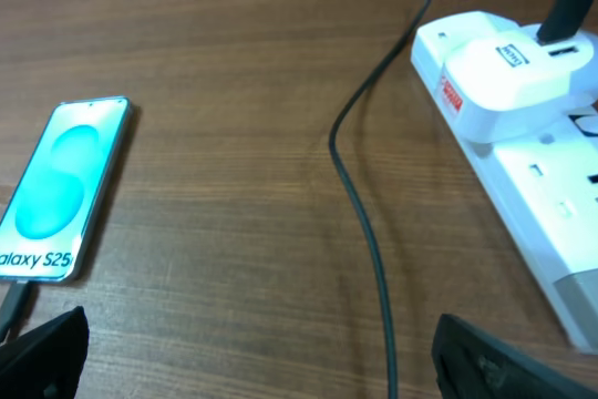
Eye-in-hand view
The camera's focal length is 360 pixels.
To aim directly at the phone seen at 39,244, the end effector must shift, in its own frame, down.
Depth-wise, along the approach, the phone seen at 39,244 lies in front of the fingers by 0.12 m.
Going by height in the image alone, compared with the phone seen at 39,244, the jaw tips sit lower.
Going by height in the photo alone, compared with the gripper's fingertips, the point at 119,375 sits lower.
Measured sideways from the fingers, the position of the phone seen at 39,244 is 0.14 m to the left.
